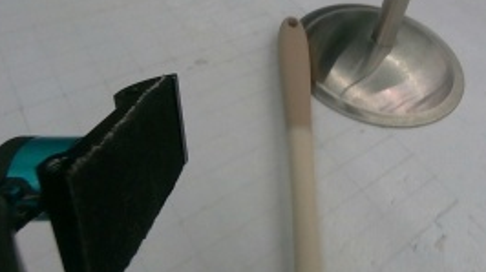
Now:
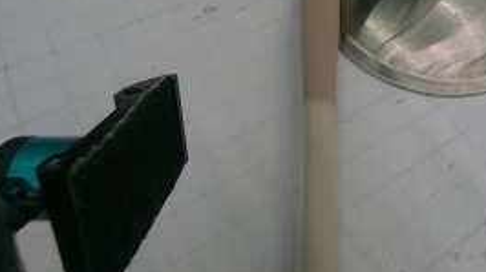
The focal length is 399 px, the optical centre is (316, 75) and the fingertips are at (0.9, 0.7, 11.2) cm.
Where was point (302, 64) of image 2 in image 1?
[283, 102]
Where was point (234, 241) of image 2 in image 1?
[234, 243]
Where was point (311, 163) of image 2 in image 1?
[296, 176]
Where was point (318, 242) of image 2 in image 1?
[306, 235]
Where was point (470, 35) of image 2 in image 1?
[413, 81]
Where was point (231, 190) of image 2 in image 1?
[228, 202]
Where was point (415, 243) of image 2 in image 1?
[382, 238]
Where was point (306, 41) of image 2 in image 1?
[285, 84]
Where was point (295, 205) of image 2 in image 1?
[283, 212]
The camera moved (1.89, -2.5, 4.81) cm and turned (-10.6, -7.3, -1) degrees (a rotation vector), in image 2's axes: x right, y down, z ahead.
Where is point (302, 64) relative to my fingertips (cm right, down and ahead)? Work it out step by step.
Same point in image 1: (283, 102)
Lens distortion: small
Corrected for the turn = (283, 102) rotated by (10.6, 7.3, 1) degrees = (334, 28)
Shift in y = 28 − 64 = -36 px
Pixels from centre = 28 − 75 = -47 px
Depth = (focal length × move down − pixels from centre × move ahead) / shift = (399 × (-2.5) − (-47) × 4.81) / (-36) = (-997.5 − (-226.07)) / (-36) = -771.43 / (-36) = 21.4 cm
Right of the camera = (x − centre x) × depth / focal length = (302 − 316) × 21.4 / 399 = -0.8 cm
Down from the camera = (y − centre y) × depth / focal length = (64 − 75) × 21.4 / 399 = -0.6 cm
From the fingertips = (right, down, depth) − fingertips = (-0.8, -0.6, 21.4) − (0.9, 0.7, 11.2) = (-1.7, -1.3, 10.2) cm
Between the fingers? no
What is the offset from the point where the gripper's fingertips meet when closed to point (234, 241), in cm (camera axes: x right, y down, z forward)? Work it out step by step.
Same point in image 1: (234, 243)
Lens distortion: small
Corrected for the turn = (234, 243) rotated by (10.6, 7.3, 1) degrees = (287, 158)
Shift in y = 158 − 241 = -83 px
Pixels from centre = 158 − 75 = 83 px
Depth = (focal length × move down − pixels from centre × move ahead) / shift = (399 × (-2.5) − 83 × 4.81) / (-83) = (-997.5 − 399.23) / (-83) = -1396.73 / (-83) = 16.8 cm
Right of the camera = (x − centre x) × depth / focal length = (234 − 316) × 16.8 / 399 = -3.5 cm
Down from the camera = (y − centre y) × depth / focal length = (241 − 75) × 16.8 / 399 = 7.0 cm
From the fingertips = (right, down, depth) − fingertips = (-3.5, 7.0, 16.8) − (0.9, 0.7, 11.2) = (-4.4, 6.3, 5.6) cm
Between the fingers? no
